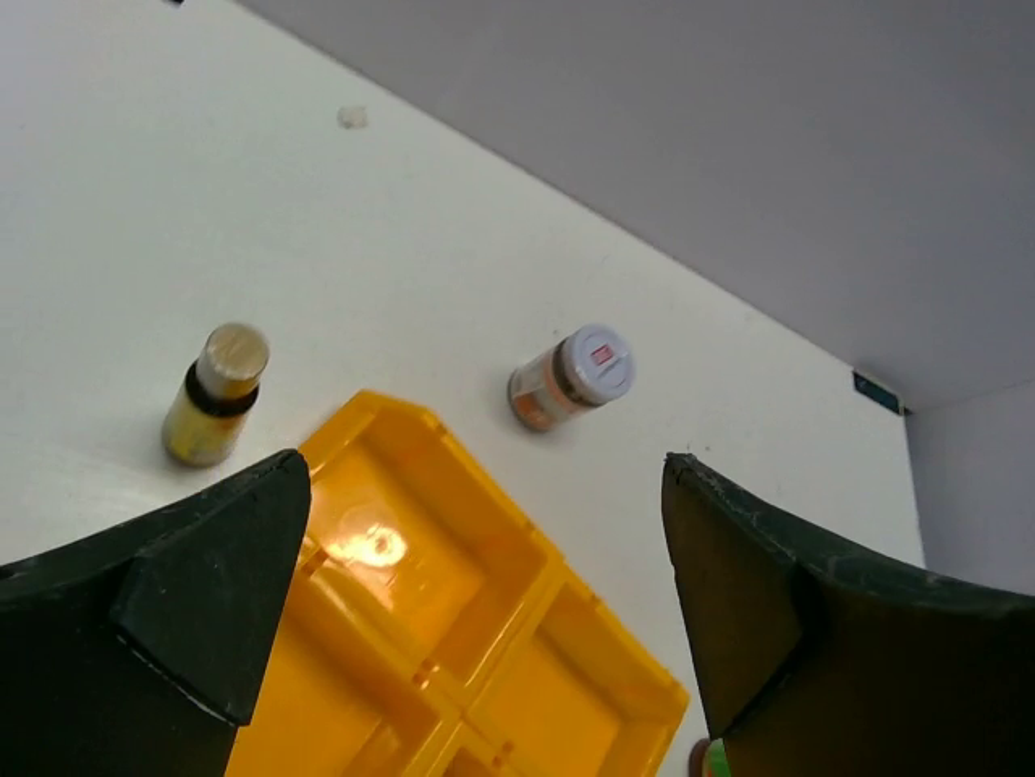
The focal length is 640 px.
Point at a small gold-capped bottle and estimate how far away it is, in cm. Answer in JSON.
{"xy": [217, 395], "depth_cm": 30.5}
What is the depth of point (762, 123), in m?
0.57
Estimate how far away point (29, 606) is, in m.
0.06
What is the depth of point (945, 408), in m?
0.92
